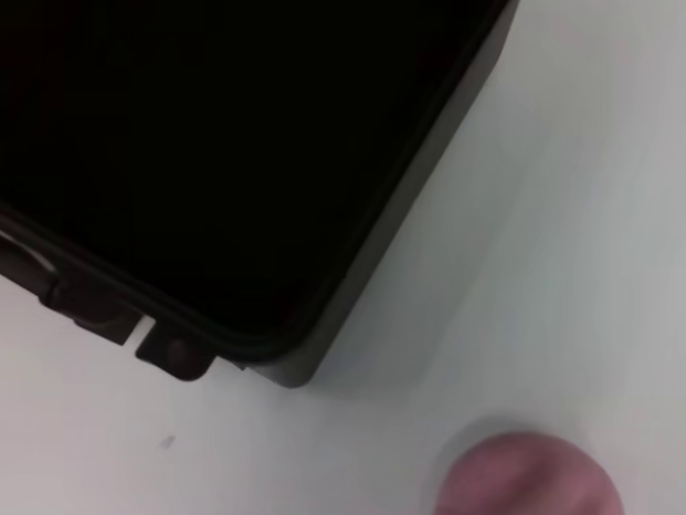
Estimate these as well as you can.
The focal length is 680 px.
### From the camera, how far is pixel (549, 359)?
0.281 meters

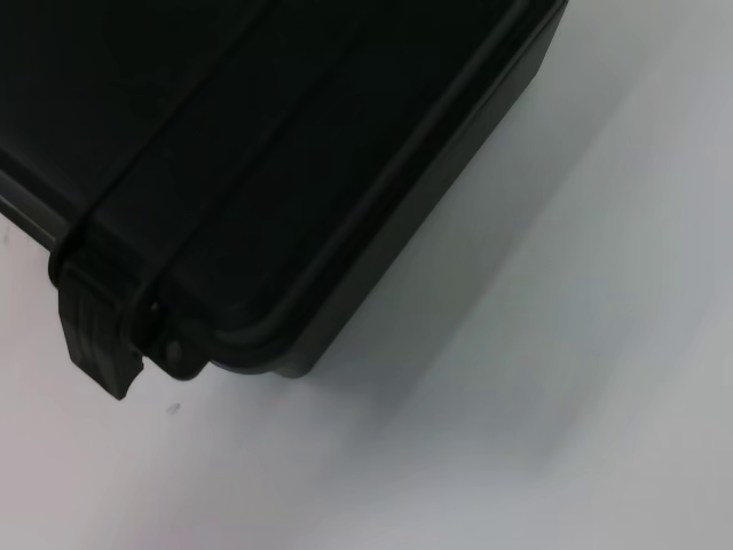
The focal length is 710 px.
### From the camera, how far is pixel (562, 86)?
0.329 meters

